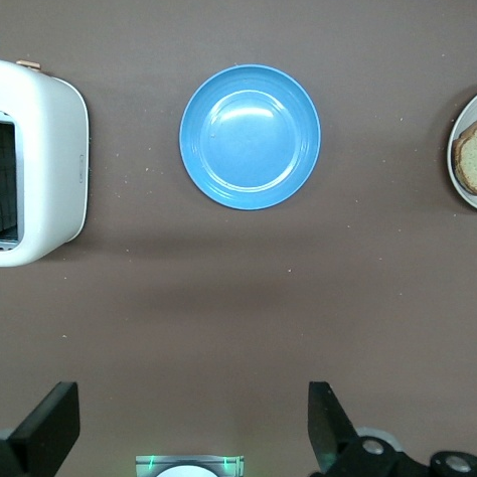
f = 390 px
To tow the toaster closer to the centre of the photo, which side of it should the rope be tied to, left or right?

right

Does the toaster appear somewhere other than right of the photo's centre?

yes

